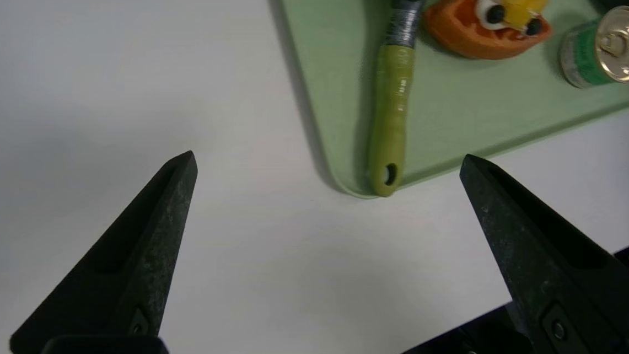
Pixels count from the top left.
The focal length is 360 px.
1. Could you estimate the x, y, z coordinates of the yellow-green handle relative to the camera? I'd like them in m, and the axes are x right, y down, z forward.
[0.071, -0.084, 0.266]
